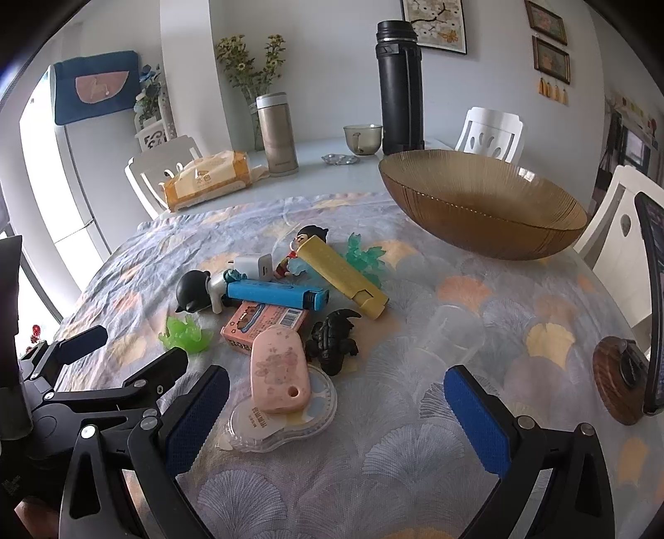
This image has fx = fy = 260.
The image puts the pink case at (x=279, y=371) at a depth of 14 cm.
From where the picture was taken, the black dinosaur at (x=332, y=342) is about 15 cm away.
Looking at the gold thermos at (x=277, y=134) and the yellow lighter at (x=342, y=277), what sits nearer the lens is the yellow lighter.
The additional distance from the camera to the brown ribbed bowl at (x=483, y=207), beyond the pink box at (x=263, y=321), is 14 cm.
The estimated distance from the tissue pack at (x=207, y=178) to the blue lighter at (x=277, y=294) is 41 cm.
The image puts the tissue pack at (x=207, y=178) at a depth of 44 cm.
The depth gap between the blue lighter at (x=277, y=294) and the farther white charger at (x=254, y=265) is 4 cm.
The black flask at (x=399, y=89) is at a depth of 43 cm.
